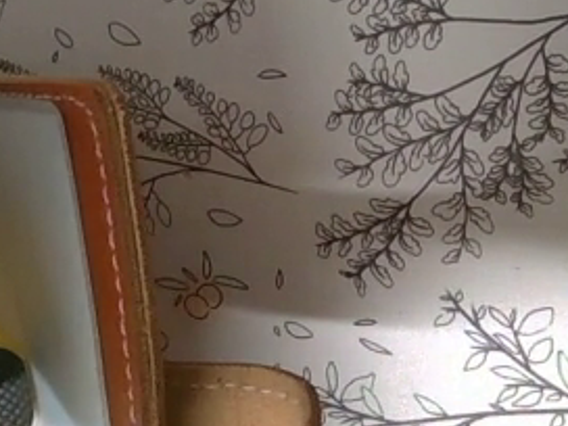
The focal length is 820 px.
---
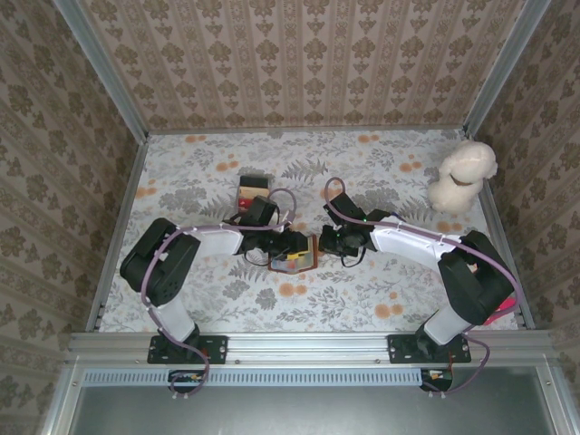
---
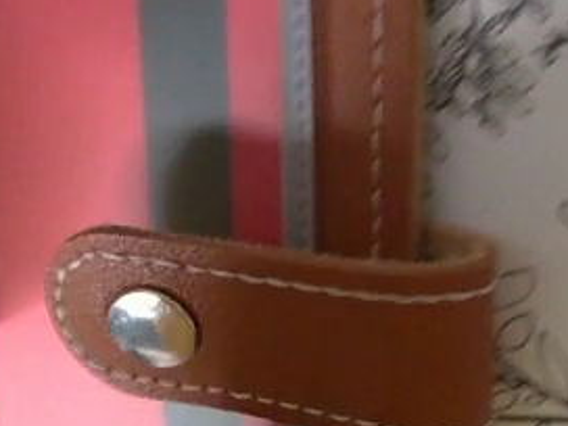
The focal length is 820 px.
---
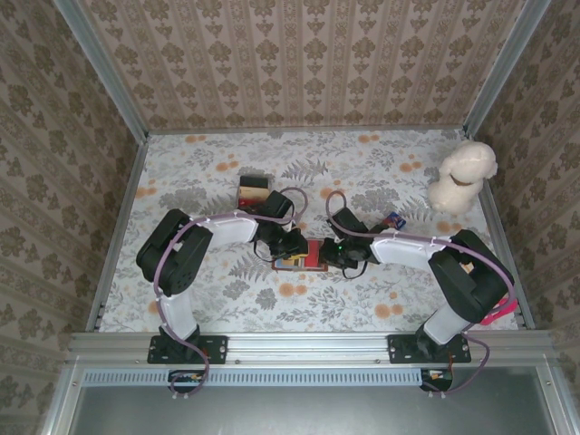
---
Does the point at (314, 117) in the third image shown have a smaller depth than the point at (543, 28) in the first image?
Yes
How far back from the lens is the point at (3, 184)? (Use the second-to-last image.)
10.3 centimeters
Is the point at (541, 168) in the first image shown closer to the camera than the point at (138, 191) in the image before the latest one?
No
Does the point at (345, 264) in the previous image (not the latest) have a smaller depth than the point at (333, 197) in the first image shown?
Yes
